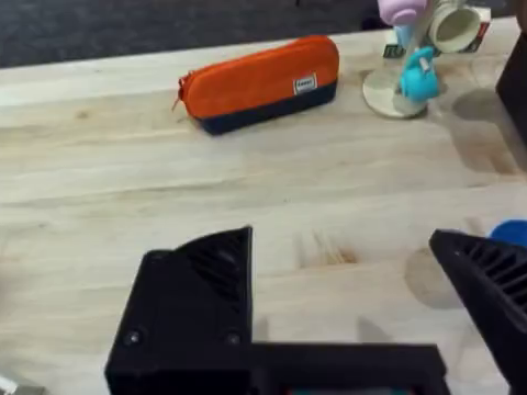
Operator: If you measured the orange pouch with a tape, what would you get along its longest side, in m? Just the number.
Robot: 0.229
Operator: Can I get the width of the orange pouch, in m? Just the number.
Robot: 0.099
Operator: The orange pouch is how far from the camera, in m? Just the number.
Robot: 0.561
